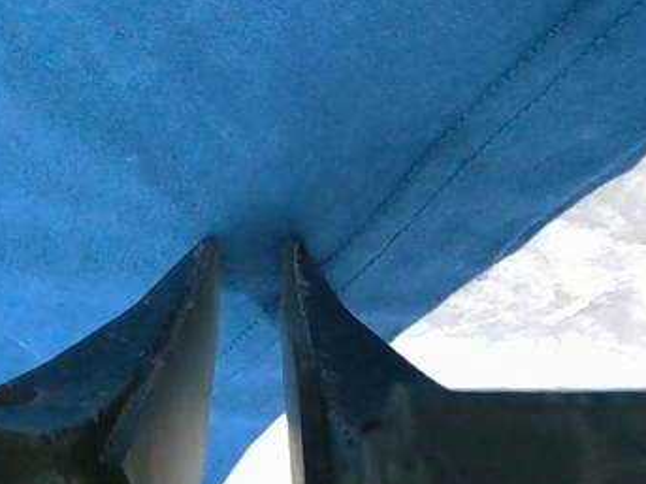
**Question:** Does the spot at pixel (584, 142) appear closer to the camera than the spot at pixel (622, 300) in this picture?
**Answer:** Yes

**Question:** Depth reading at the spot at pixel (268, 181)? Reply in plain English.
**Answer:** 136 millimetres or so.

**Question:** Please compare the spot at pixel (176, 48) and the spot at pixel (32, 177) and say which is nearer to the camera. Reply in plain English.
**Answer:** Looks like the spot at pixel (176, 48).

**Question:** How far is the spot at pixel (236, 134) from where the picture was taken? Reply in plain English.
**Answer:** Estimated at 129 millimetres.

**Question:** How far back from the lens is the spot at pixel (138, 179)? Reply in plain English.
**Answer:** 136 millimetres from the camera.

